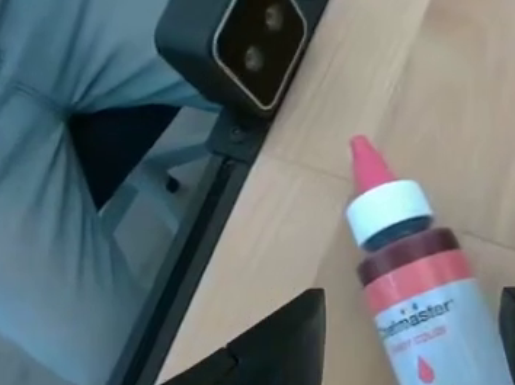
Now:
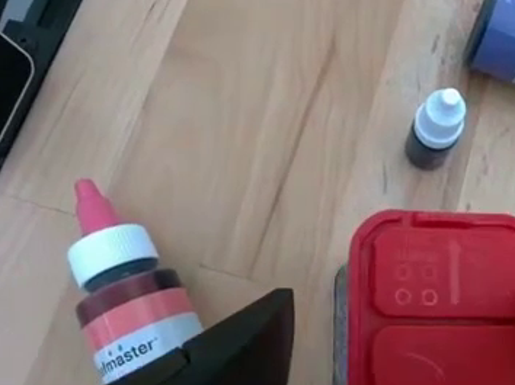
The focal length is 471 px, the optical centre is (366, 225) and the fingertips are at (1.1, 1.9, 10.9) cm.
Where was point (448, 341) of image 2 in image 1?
out of view
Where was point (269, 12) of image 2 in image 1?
out of view
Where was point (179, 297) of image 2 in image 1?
[462, 260]
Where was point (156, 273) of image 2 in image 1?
[440, 232]
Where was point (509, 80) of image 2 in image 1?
out of view
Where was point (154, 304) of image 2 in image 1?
[439, 266]
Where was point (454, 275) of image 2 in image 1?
out of view
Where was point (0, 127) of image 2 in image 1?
[277, 87]
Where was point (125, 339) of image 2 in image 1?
[412, 300]
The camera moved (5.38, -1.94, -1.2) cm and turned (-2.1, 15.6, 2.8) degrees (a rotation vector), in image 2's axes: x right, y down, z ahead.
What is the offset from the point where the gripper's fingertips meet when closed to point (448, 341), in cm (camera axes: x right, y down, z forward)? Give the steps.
In image 1: out of view, so can't triangulate
Depth by eye ≈ 10.1 cm
Right of the camera = (x − centre x) × depth / focal length = (448 − 366) × 10.1 / 471 = 1.8 cm
Down from the camera = (y − centre y) × depth / focal length = (341 − 225) × 10.1 / 471 = 2.5 cm
From the fingertips = (right, down, depth) − fingertips = (1.8, 2.5, 10.1) − (1.1, 1.9, 10.9) = (0.7, 0.6, -0.8) cm
Would closing now pinch that exact spot? yes
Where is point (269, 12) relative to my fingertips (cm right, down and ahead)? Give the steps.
In image 1: out of view, so can't triangulate
Depth by eye ≈ 20.7 cm
Right of the camera = (x − centre x) × depth / focal length = (269 − 366) × 20.7 / 471 = -4.3 cm
Down from the camera = (y − centre y) × depth / focal length = (12 − 225) × 20.7 / 471 = -9.4 cm
From the fingertips = (right, down, depth) − fingertips = (-4.3, -9.4, 20.7) − (1.1, 1.9, 10.9) = (-5.4, -11.3, 9.8) cm
Would closing now pinch that exact spot? no
